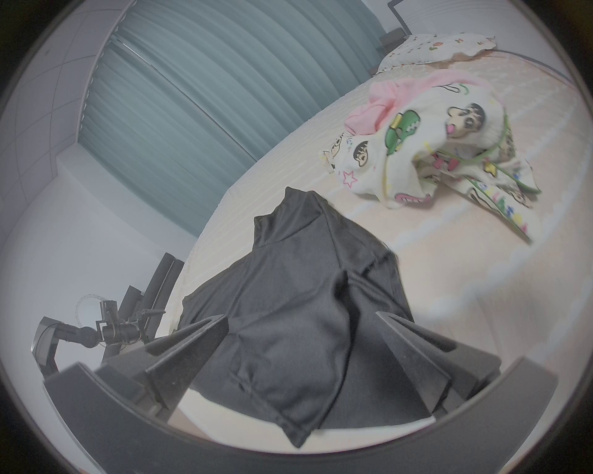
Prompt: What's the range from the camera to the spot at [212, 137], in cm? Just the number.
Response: 130.8

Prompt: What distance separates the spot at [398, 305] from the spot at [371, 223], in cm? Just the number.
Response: 10.4

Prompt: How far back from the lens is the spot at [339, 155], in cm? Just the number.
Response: 21.7

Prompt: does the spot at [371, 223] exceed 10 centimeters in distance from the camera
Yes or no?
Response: yes

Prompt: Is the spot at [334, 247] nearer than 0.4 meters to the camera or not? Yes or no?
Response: yes

